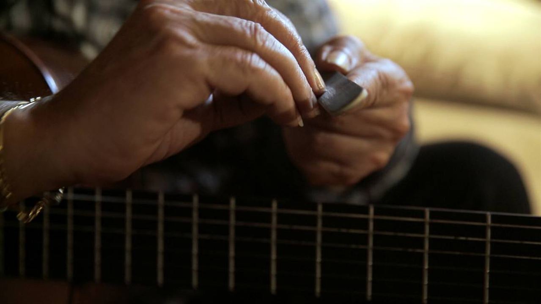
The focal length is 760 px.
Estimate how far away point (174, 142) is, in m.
0.356
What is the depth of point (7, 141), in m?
0.339
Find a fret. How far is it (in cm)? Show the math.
Pixel: (273, 245)
Edge pixels: (273, 293), (275, 199)
Size in the image = sqrt((275 - 273)^2 + (293 - 199)^2) = 94 px
Actual size ≈ 5.1 cm
Distance = focal length * actual size / size in the image = 760 * 5.1 / 94 = 41.2 cm
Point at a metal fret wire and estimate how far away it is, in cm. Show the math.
Pixel: (160, 241)
Edge pixels: (159, 286), (160, 191)
Size in the image = sqrt((160 - 159)^2 + (286 - 191)^2) = 95 px
Actual size ≈ 5.3 cm
Distance = focal length * actual size / size in the image = 760 * 5.3 / 95 = 42.4 cm
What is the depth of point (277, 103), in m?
0.332
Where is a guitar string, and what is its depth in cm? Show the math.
Pixel: (330, 228)
Edge pixels: (57, 213), (538, 243)
Size in the image = sqrt((538 - 57)^2 + (243 - 213)^2) = 482 px
Actual size ≈ 26.9 cm
Distance = focal length * actual size / size in the image = 760 * 26.9 / 482 = 42.4 cm
